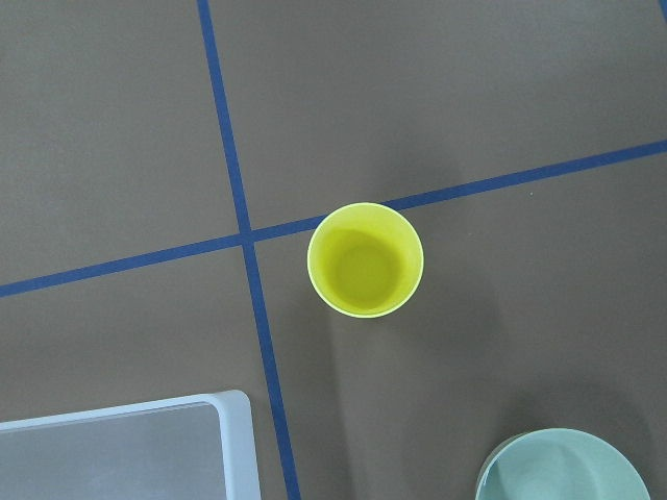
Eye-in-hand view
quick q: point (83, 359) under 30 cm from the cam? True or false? false
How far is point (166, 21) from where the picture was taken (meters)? about 0.443 m
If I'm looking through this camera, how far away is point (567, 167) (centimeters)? about 40.1 cm
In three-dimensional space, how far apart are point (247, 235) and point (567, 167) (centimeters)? about 27.2 cm
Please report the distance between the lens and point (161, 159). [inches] about 16.7 in
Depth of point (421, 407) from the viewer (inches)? about 15.0 in
